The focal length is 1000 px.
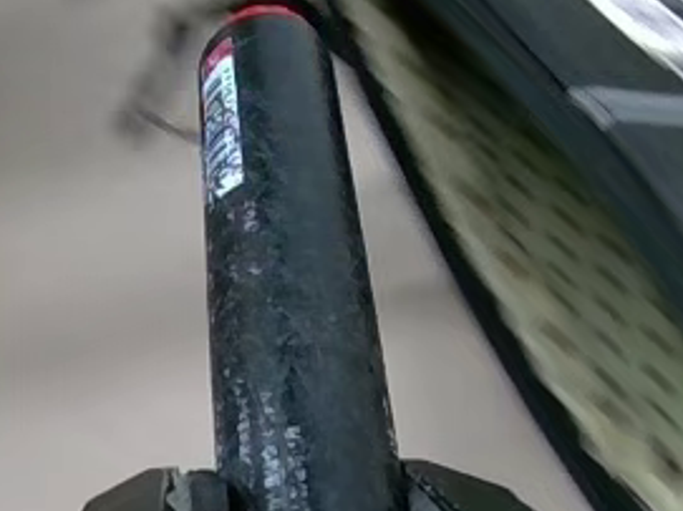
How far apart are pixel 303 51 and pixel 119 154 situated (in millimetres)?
153

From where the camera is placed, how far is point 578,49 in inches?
5.82

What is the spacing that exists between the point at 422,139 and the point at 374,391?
8.0cm

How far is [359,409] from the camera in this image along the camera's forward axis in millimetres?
94

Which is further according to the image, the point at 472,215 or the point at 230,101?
the point at 472,215

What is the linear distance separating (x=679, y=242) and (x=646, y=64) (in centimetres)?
3.7

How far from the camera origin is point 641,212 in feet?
0.423

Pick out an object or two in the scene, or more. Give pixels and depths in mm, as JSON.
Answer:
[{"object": "red marker", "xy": [288, 293], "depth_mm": 105}]

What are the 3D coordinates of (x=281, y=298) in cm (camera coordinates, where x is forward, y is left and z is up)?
(10.5, 0.6, -0.5)

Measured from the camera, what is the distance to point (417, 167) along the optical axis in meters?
0.172

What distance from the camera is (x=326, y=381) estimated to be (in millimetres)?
96

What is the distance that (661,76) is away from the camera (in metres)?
0.151

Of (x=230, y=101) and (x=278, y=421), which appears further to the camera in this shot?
(x=230, y=101)

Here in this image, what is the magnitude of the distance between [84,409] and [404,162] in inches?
4.09

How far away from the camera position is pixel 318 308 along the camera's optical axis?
0.104m

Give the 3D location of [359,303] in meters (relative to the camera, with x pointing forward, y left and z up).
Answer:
(0.107, -0.002, -0.005)

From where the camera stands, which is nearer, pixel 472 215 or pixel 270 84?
pixel 270 84

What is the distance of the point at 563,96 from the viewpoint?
13.7cm
